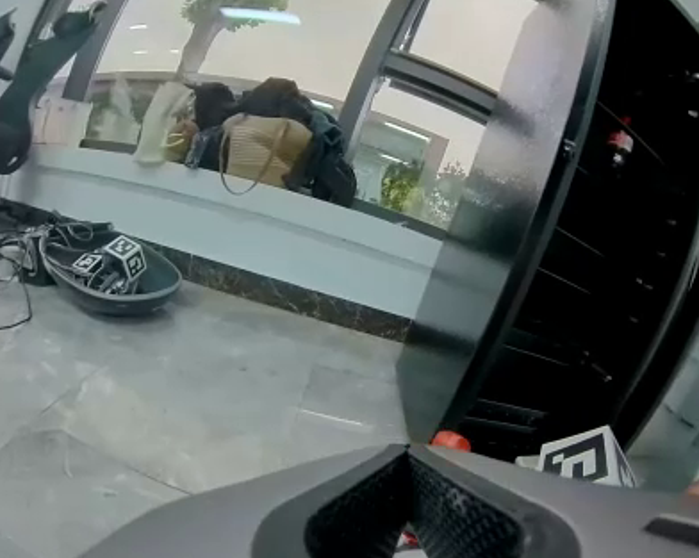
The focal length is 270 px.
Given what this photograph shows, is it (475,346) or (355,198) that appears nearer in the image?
(475,346)

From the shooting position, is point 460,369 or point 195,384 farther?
point 195,384

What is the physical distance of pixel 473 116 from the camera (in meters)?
1.015

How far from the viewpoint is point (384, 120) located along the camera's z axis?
1.071 meters

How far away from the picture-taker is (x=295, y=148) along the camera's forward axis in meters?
0.830

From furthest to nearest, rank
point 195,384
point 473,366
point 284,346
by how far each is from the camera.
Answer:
1. point 284,346
2. point 195,384
3. point 473,366

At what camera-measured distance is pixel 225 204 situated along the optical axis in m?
0.872

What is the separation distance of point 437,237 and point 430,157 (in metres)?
0.345

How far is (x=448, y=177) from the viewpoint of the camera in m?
1.081

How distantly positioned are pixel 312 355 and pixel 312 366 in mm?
48

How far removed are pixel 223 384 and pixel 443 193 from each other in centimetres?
104.9

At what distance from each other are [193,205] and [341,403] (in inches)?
31.76

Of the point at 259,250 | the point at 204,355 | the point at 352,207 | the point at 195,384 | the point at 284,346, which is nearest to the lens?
the point at 195,384

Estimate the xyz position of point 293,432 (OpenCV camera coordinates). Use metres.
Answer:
(-0.107, 0.264, 0.430)

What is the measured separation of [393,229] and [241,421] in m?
0.666

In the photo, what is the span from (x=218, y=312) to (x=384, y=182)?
2.634 feet

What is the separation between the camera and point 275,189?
85.0cm

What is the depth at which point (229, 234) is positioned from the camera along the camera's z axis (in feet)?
2.949

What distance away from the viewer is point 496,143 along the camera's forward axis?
45.5cm

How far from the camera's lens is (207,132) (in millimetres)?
843

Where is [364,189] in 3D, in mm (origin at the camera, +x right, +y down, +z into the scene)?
(57, -378, 1136)

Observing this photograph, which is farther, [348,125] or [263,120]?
[348,125]

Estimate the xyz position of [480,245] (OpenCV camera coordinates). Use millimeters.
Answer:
(206, -59, 398)
